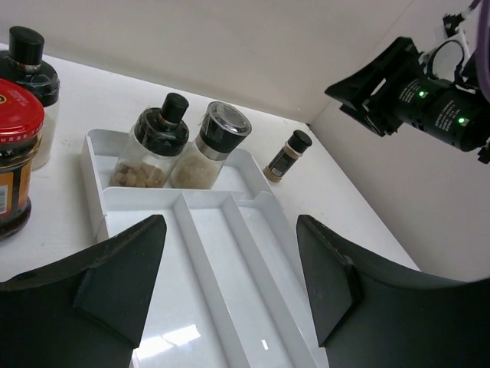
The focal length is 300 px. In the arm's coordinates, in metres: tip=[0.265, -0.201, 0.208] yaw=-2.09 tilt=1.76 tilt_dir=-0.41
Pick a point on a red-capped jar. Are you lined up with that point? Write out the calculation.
Red-capped jar: pixel (21, 110)
Spot straight below the gripper: (119, 361)
Gap right in the image ≈ -0.139 m
Gap up in the image ≈ 0.090 m
Image right, in the arm's axes = (cos(yaw), sin(yaw)) = (cos(-2.09), sin(-2.09)) = (-0.496, -0.868)
Image up, in the arm's axes = (-sin(yaw), cos(yaw)) = (0.868, -0.496)
Move = gap right × image right + gap up × image up = -0.139 × (-0.496, -0.868) + 0.090 × (0.868, -0.496) = (0.147, 0.076) m
Target = tip + move = (0.265, -0.201) + (0.147, 0.076) = (0.412, -0.125) m
Distance to move = √(0.147² + 0.076²) = 0.165 m
Lined up (within 0.02 m)? 0.165 ≥ 0.02, so no
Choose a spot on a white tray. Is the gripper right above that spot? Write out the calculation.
White tray: pixel (200, 323)
Spot straight below the gripper: (119, 361)
Gap right in the image ≈ 0.070 m
Gap up in the image ≈ 0.050 m
Image right, in the arm's axes = (cos(yaw), sin(yaw)) = (cos(-2.09), sin(-2.09)) = (-0.496, -0.868)
Image up, in the arm's axes = (-sin(yaw), cos(yaw)) = (0.868, -0.496)
Move = gap right × image right + gap up × image up = 0.070 × (-0.496, -0.868) + 0.050 × (0.868, -0.496) = (0.009, -0.086) m
Target = tip + move = (0.265, -0.201) + (0.009, -0.086) = (0.274, -0.287) m
Distance to move = √(0.009² + (-0.086)²) = 0.086 m
Lined up (within 0.02 m)? 0.086 ≥ 0.02, so no
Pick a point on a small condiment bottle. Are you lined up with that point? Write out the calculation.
Small condiment bottle: pixel (296, 145)
Spot straight below the gripper: (119, 361)
Gap right in the image ≈ 0.176 m
Gap up in the image ≈ 0.362 m
Image right, in the arm's axes = (cos(yaw), sin(yaw)) = (cos(-2.09), sin(-2.09)) = (-0.496, -0.868)
Image up, in the arm's axes = (-sin(yaw), cos(yaw)) = (0.868, -0.496)
Move = gap right × image right + gap up × image up = 0.176 × (-0.496, -0.868) + 0.362 × (0.868, -0.496) = (0.227, -0.332) m
Target = tip + move = (0.265, -0.201) + (0.227, -0.332) = (0.492, -0.533) m
Distance to move = √(0.227² + (-0.332)²) = 0.402 m
Lined up (within 0.02 m)? 0.402 ≥ 0.02, so no
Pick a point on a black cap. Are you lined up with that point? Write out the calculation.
Black cap: pixel (26, 44)
Spot straight below the gripper: (119, 361)
Gap right in the image ≈ -0.176 m
Gap up in the image ≈ 0.167 m
Image right, in the arm's axes = (cos(yaw), sin(yaw)) = (cos(-2.09), sin(-2.09)) = (-0.496, -0.868)
Image up, in the arm's axes = (-sin(yaw), cos(yaw)) = (0.868, -0.496)
Move = gap right × image right + gap up × image up = -0.176 × (-0.496, -0.868) + 0.167 × (0.868, -0.496) = (0.232, 0.070) m
Target = tip + move = (0.265, -0.201) + (0.232, 0.070) = (0.497, -0.131) m
Distance to move = √(0.232² + 0.070²) = 0.242 m
Lined up (within 0.02 m)? 0.242 ≥ 0.02, so no
